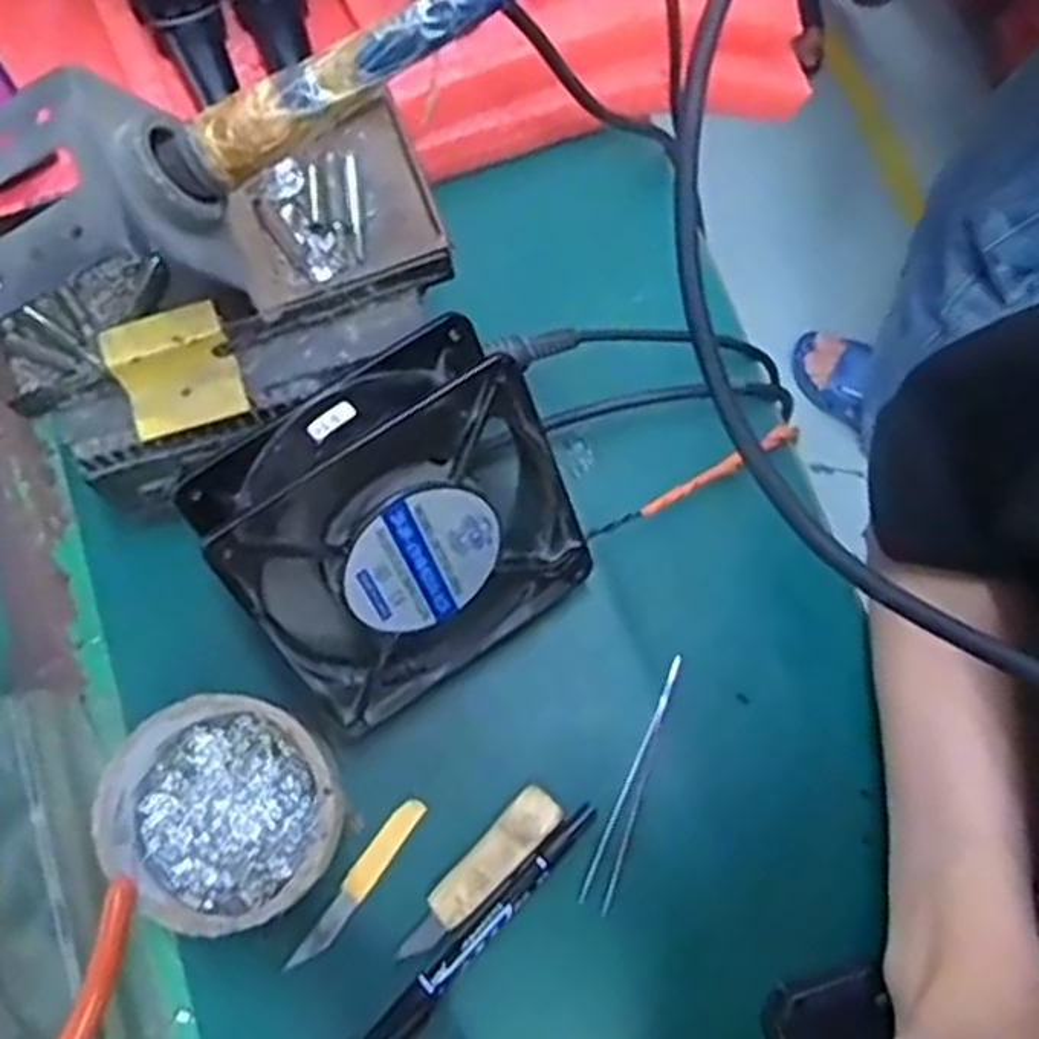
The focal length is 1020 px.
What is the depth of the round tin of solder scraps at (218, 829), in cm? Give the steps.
Opposite edges: (91, 815), (345, 815)
True size parallel to the image plane ≈ 9.5 cm
Size in the image = 345 − 91 = 254 px
Distance = focal length × true size / size in the image = 1020 × 9.5 / 254 = 38.1 cm
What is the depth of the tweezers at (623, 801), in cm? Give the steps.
Opposite edges: (682, 660), (598, 911)
True size parallel to the image plane ≈ 10.8 cm
Size in the image = √((682 − 598)² + (911 − 660)²) = 265 px
Distance = focal length × true size / size in the image = 1020 × 10.8 / 265 = 41.6 cm
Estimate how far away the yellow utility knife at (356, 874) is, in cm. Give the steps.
Opposite edges: (419, 800), (293, 968)
True size parallel to the image plane ≈ 8.3 cm
Size in the image = √((419 − 293)² + (968 − 800)²) = 210 px
Distance = focal length × true size / size in the image = 1020 × 8.3 / 210 = 40.3 cm
